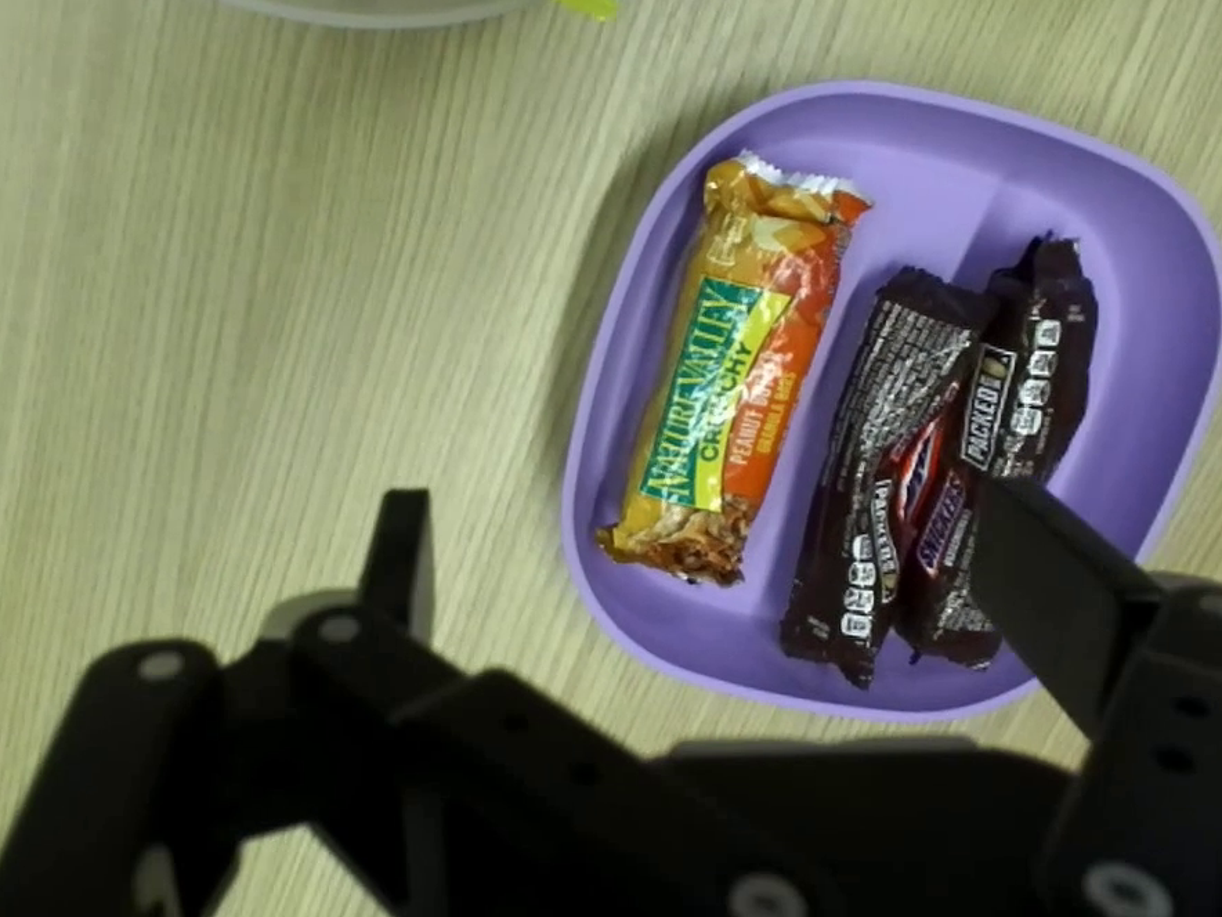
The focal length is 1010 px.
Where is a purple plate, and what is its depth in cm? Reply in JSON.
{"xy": [921, 205], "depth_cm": 30.3}
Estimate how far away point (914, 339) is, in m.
0.289
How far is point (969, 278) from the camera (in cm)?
31.0
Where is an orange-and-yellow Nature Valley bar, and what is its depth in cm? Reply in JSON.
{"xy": [727, 379], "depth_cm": 28.5}
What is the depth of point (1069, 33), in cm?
29.4
